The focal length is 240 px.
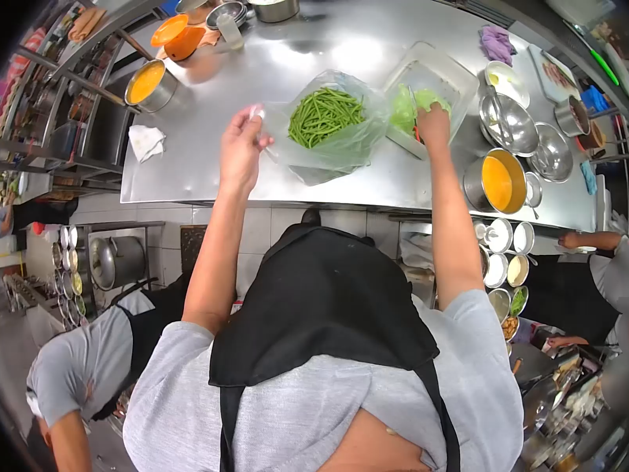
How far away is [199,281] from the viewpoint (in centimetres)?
37.1

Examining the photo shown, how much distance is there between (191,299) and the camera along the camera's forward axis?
37.8 centimetres

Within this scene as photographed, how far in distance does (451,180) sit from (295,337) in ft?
1.288

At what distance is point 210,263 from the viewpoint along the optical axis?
36.2 cm

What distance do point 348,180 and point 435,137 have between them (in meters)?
0.320

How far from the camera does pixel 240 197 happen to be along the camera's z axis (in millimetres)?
359

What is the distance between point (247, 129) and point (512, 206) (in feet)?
2.420

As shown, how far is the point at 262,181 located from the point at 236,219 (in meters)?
0.354

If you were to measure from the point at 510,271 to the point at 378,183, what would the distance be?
0.582 m

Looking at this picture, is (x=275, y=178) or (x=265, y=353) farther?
(x=275, y=178)

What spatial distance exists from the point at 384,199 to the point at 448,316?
1.467 feet

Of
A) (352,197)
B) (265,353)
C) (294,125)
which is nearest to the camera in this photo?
(265,353)

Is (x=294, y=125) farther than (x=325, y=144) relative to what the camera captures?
Yes

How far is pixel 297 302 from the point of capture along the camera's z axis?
257 millimetres

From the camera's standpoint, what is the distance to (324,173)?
0.599 m

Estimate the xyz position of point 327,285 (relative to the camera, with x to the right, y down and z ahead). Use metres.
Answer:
(0.015, 0.058, 0.276)

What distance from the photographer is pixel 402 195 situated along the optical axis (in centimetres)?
66.1

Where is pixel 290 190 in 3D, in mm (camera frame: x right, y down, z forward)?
(-75, -140, 743)

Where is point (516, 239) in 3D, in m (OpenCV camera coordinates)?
(0.734, 0.008, 0.656)

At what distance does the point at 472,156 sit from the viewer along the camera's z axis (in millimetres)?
635

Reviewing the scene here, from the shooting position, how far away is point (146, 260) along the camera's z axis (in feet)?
4.532

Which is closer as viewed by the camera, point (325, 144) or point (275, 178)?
point (325, 144)

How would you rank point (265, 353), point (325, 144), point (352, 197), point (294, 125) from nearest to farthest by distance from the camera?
point (265, 353)
point (325, 144)
point (294, 125)
point (352, 197)
